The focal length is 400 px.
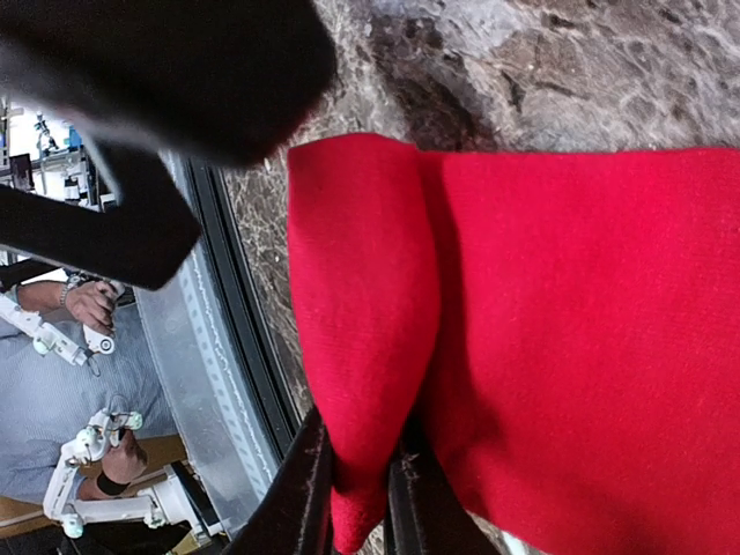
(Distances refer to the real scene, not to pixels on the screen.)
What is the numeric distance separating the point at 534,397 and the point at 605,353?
0.050 ft

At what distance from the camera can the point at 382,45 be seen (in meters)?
0.078

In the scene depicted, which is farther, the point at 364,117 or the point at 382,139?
the point at 364,117

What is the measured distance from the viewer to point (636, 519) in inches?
1.89

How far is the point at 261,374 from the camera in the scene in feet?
0.594

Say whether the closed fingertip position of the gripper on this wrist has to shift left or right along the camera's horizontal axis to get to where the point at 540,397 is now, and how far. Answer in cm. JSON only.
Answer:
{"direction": "right", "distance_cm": 3.0}

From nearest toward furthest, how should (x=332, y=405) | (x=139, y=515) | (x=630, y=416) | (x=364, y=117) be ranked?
(x=630, y=416), (x=332, y=405), (x=364, y=117), (x=139, y=515)

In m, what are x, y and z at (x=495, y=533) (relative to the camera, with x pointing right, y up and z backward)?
(0.036, -0.066, -0.084)

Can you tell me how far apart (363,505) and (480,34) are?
3.63 inches

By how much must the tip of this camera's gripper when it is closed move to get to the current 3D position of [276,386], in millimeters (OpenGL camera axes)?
(-38, -19, -92)

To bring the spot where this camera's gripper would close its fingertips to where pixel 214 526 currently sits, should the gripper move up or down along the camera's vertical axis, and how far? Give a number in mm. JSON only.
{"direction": "down", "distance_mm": 413}

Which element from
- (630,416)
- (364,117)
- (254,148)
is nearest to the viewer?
(254,148)

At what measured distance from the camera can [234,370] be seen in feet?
0.684

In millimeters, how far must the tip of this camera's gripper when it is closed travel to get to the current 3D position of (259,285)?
92

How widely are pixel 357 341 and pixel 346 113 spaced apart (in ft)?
0.191

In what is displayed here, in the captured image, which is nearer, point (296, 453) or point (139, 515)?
point (296, 453)

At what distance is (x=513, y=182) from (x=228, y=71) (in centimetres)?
4.8

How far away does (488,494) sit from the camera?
2.94 inches

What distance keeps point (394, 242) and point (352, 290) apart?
1.1cm

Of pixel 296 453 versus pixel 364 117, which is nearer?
pixel 296 453

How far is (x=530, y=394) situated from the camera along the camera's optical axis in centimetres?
6.2

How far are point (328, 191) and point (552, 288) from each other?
0.041m

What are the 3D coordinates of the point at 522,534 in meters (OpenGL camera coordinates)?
(0.036, -0.057, -0.071)

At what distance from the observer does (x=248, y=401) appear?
208 millimetres

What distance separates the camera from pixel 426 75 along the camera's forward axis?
72 mm

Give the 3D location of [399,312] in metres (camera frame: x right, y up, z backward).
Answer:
(0.007, -0.006, -0.066)

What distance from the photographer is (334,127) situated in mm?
98
